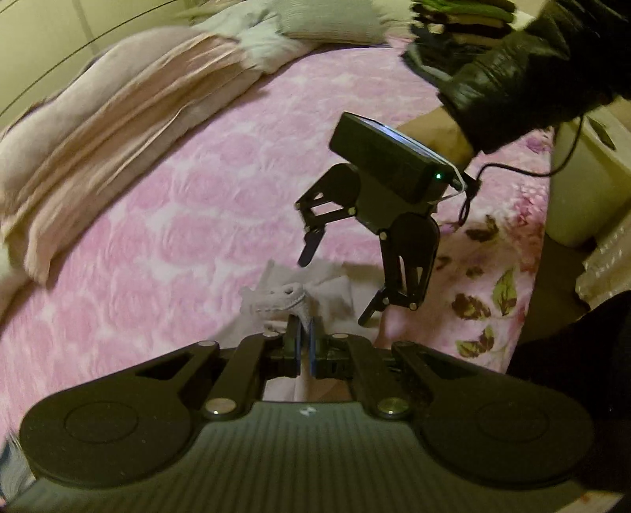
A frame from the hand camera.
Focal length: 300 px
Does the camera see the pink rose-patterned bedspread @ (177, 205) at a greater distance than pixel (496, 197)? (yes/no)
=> yes
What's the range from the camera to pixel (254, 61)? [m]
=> 0.707m
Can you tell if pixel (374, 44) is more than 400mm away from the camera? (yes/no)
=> yes
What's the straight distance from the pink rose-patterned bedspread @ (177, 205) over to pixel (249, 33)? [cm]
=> 69.9cm
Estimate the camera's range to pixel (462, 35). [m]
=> 0.567m
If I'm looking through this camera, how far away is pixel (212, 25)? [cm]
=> 83.3cm
